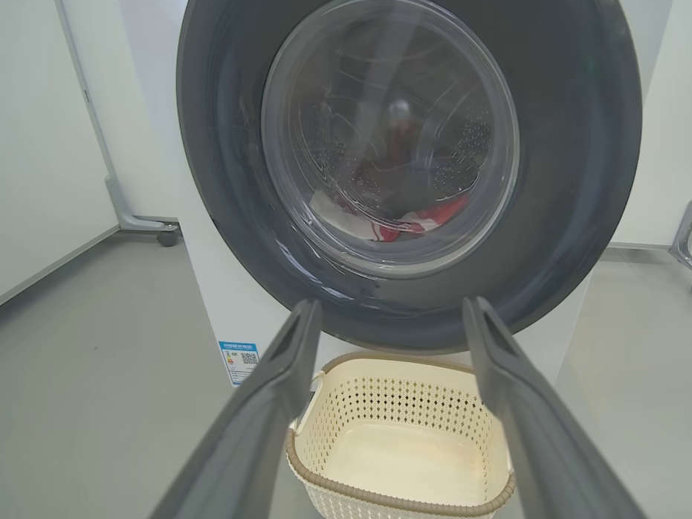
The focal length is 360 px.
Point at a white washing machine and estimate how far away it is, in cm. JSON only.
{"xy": [407, 134], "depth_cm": 46.0}
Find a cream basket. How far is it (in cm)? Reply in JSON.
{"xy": [395, 445], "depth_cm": 58.2}
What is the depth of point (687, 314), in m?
0.919
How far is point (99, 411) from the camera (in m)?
0.626
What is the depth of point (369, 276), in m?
0.478
